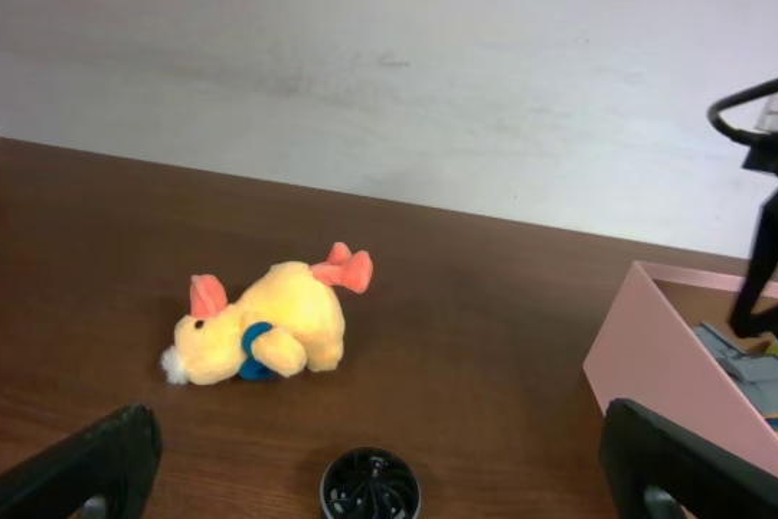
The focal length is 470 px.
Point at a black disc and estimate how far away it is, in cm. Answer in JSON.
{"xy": [370, 488], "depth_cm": 23.7}
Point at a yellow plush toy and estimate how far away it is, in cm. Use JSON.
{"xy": [264, 336], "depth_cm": 29.9}
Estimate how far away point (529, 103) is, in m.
0.545
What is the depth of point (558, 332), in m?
0.421
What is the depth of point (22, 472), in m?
0.065
